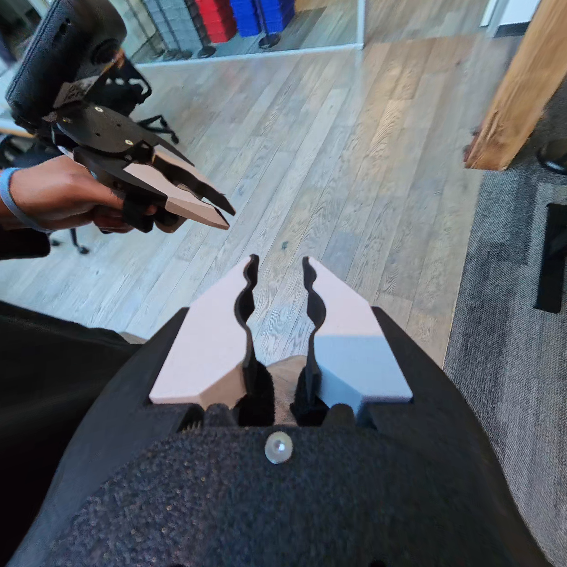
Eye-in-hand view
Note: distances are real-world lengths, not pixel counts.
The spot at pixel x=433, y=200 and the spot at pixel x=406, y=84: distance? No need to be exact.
About 1.14 meters
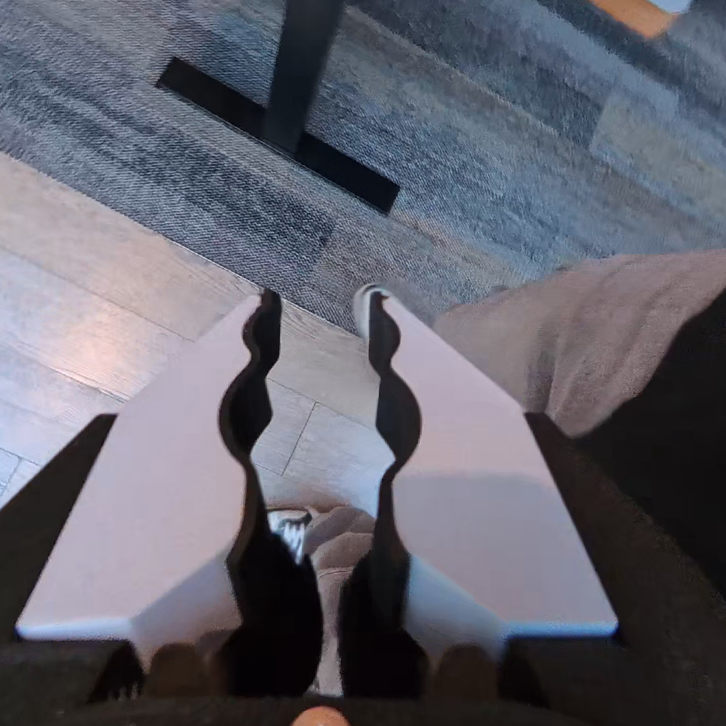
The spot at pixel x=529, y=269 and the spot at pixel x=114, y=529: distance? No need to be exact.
About 1.37 meters
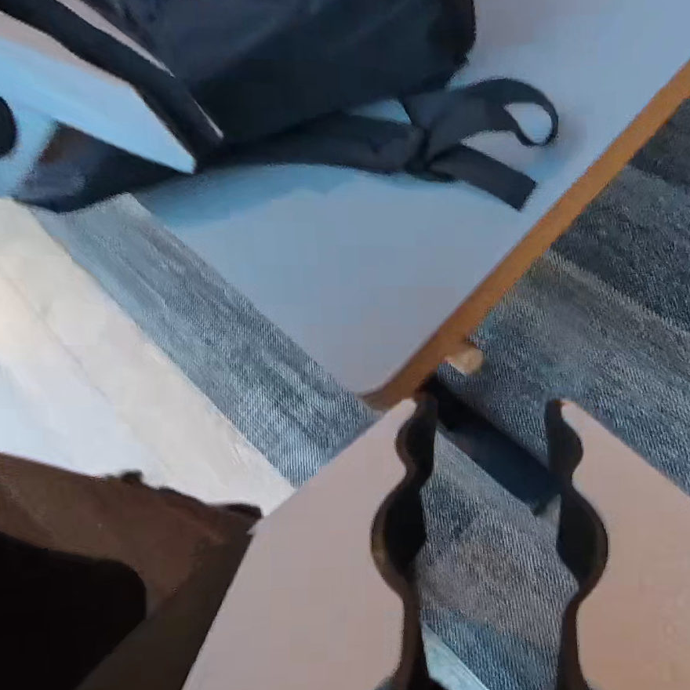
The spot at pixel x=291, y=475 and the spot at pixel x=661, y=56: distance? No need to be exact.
About 1.06 meters
